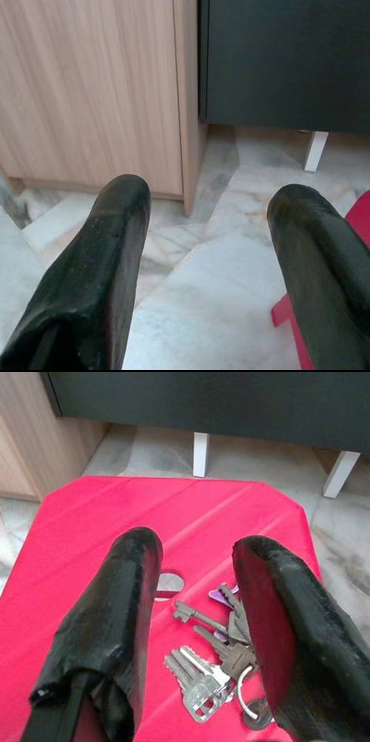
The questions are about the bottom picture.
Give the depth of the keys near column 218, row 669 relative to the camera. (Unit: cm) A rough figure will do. 20
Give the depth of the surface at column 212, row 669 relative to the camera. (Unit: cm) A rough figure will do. 20
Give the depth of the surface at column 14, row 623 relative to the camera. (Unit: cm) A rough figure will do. 22
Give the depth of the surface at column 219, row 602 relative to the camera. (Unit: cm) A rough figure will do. 23
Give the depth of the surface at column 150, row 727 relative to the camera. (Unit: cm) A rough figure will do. 18
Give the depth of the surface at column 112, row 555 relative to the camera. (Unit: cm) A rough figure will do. 8
